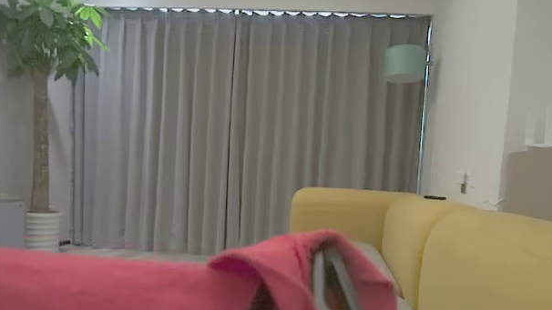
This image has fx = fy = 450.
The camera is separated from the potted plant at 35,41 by 3.1 meters.
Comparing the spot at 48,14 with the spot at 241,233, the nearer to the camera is the spot at 48,14.
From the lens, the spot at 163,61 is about 3.9 meters away.
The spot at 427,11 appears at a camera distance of 3.6 meters.
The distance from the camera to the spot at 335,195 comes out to 2.9 meters.
